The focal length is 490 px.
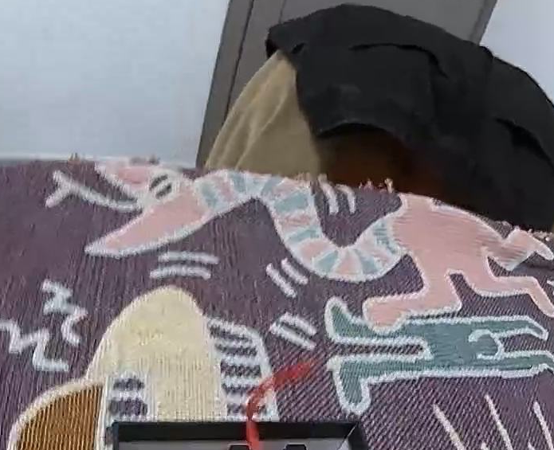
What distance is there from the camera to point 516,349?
36.1cm

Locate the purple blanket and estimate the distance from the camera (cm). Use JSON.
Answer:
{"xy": [178, 274], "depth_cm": 33.2}

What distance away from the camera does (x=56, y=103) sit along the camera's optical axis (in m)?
1.527

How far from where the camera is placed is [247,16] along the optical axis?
4.890 ft

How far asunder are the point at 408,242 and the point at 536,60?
1.289 metres

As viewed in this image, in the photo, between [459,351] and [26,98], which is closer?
[459,351]

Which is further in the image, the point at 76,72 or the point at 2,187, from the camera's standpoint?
the point at 76,72

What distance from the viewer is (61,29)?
4.536 feet

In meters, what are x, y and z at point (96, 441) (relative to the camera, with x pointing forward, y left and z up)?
(0.213, 0.090, -0.104)

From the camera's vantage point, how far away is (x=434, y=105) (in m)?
0.626

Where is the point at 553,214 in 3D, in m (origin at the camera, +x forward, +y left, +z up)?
(0.634, -0.398, 0.033)

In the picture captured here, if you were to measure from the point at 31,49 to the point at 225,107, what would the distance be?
69.1cm

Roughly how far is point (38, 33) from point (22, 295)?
1.418 meters

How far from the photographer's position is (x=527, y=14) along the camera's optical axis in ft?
4.559

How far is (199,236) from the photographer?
0.371 meters

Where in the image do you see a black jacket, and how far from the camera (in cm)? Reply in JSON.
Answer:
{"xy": [428, 96], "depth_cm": 61.7}

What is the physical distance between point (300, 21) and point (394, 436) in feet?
1.821

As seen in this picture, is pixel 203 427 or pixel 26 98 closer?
pixel 203 427

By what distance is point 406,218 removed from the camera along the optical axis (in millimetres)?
438
